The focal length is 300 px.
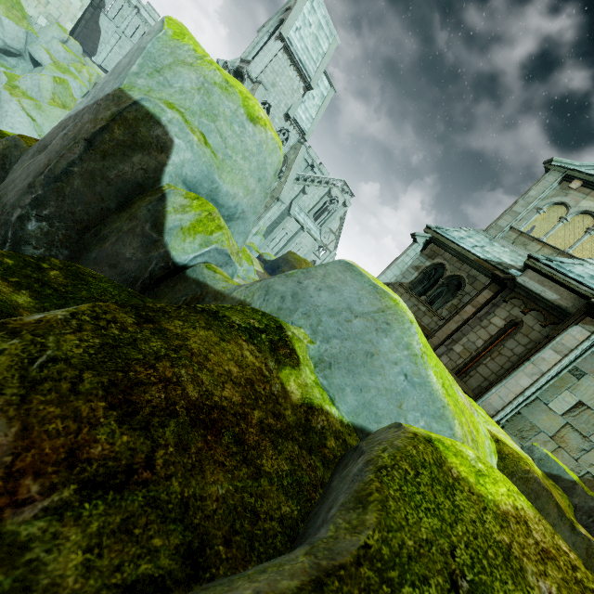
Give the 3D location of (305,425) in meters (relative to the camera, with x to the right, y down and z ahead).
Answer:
(0.05, 0.69, 1.60)

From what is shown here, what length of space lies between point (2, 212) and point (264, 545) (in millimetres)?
3716

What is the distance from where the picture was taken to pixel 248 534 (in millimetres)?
813

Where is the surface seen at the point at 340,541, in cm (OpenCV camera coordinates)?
(10, 56, 68)

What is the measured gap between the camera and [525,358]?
8.24m

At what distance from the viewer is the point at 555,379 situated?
7.77 metres

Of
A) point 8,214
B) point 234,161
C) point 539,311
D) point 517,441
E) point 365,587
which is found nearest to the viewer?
point 365,587

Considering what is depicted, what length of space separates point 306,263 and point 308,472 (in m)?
27.6

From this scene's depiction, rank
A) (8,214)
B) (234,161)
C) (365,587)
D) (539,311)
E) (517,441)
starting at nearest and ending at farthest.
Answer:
1. (365,587)
2. (8,214)
3. (234,161)
4. (517,441)
5. (539,311)

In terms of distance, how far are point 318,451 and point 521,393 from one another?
8495 mm

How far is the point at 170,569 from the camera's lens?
609mm

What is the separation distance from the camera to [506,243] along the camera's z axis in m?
12.9

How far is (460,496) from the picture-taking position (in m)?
0.94

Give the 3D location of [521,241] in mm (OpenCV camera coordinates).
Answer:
(9622, -2371, 12750)

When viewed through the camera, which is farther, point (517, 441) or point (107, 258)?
point (517, 441)

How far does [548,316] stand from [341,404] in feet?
31.3

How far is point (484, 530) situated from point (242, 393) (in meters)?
0.94

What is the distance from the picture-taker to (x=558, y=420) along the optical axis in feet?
24.9

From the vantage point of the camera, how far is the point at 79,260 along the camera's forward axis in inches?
118

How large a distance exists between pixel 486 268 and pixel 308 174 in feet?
93.6

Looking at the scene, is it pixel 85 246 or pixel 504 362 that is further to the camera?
pixel 504 362

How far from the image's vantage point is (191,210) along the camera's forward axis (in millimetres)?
3186
